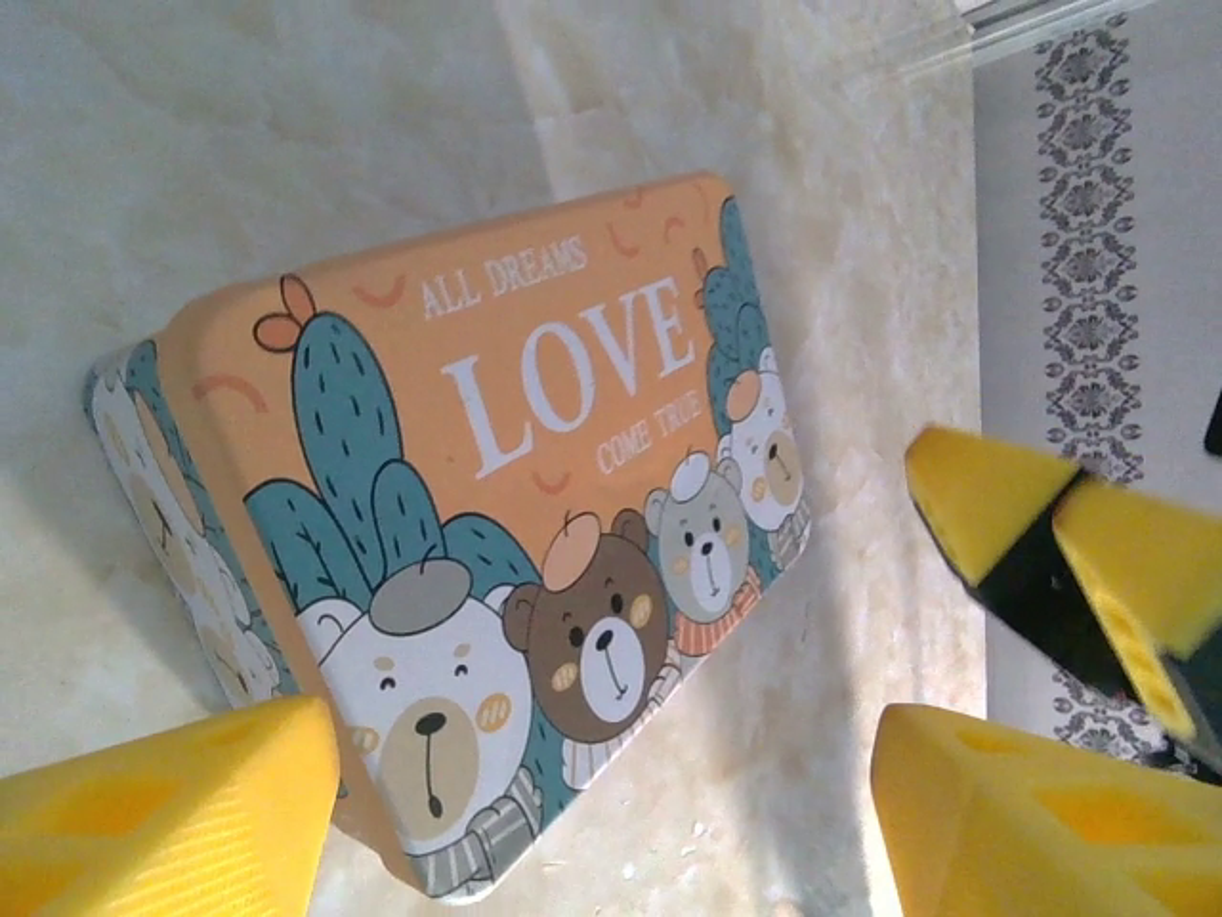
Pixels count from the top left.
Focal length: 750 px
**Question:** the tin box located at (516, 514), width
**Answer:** 5.0 inches

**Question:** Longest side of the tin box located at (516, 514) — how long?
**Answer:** 7.3 inches

